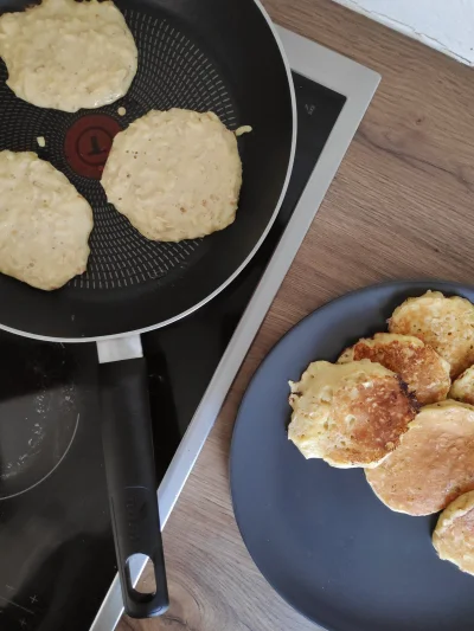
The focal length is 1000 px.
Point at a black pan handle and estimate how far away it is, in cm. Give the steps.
Location: (133, 481)
Edges: (121, 362), (145, 616)
Apparent size = √((145 - 121)² + (616 - 362)²) = 255 px
Physical size ≈ 16.7 cm
Distance from the camera = focal length · physical size / apparent size = 1000 · 16.7 / 255 = 65.5 cm
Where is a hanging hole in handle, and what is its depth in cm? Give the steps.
Location: (145, 578)
Edges: (136, 553), (146, 600)
Apparent size = √((146 - 136)² + (600 - 553)²) = 48 px
Physical size ≈ 3.4 cm
Distance from the camera = focal length · physical size / apparent size = 1000 · 3.4 / 48 = 70.8 cm
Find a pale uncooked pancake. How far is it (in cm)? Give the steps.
Location: (174, 174)
Edges: (104, 168), (241, 180)
Apparent size = √((241 - 104)² + (180 - 168)²) = 138 px
Physical size ≈ 9.6 cm
Distance from the camera = focal length · physical size / apparent size = 1000 · 9.6 / 138 = 69.6 cm
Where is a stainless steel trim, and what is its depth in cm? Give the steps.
Location: (120, 349)
Edges: (97, 352), (141, 346)
Apparent size = √((141 - 97)² + (352 - 346)²) = 44 px
Physical size ≈ 3.0 cm
Distance from the camera = focal length · physical size / apparent size = 1000 · 3.0 / 44 = 68.2 cm
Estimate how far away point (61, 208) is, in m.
0.695
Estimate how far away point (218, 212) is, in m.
0.703
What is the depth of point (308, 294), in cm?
70.1
